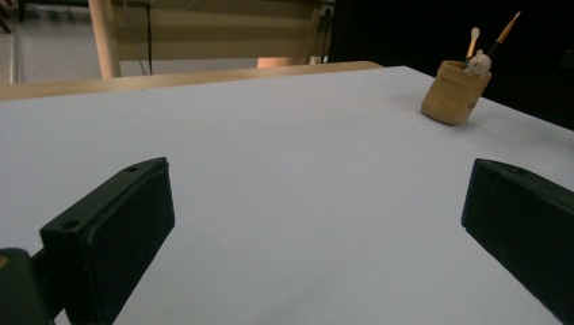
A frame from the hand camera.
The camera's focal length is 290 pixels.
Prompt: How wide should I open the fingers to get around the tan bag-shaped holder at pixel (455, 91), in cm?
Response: 6.7

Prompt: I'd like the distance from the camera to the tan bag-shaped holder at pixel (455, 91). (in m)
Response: 0.415

